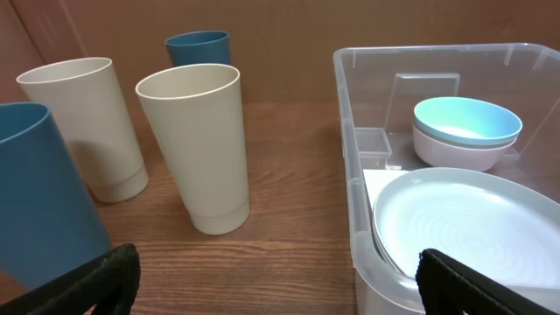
Q1. Suppose a lens blur is added that grows stronger with distance from the camera. Which of the beige cup seen at (213,150) or the blue cup seen at (197,47) would be less blurred?
A1. The beige cup.

Q2. Suppose you list the objects from nearest to farthest relative to the camera. Is the beige cup seen at (213,150) listed later than the blue cup seen at (197,47)?
A2. No.

